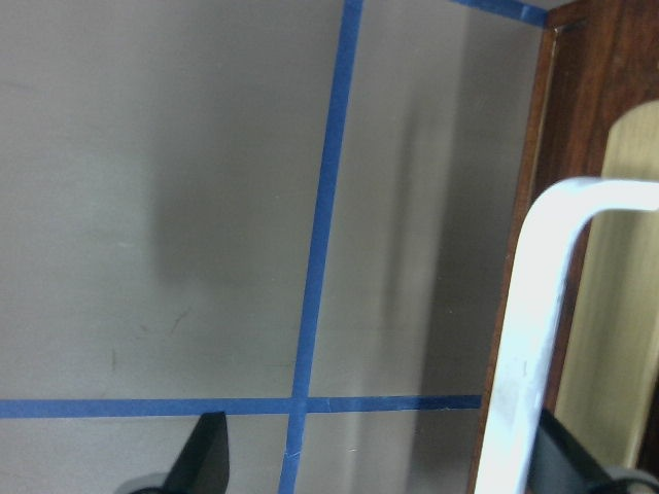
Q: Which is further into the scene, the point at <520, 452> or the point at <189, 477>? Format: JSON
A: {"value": "point at <520, 452>"}
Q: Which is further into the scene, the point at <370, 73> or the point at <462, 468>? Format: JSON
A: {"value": "point at <462, 468>"}
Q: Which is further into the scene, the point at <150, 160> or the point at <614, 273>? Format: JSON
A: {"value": "point at <150, 160>"}
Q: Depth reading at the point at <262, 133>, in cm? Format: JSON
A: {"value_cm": 24.3}
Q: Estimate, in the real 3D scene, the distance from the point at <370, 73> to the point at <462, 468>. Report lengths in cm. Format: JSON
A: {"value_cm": 26.7}
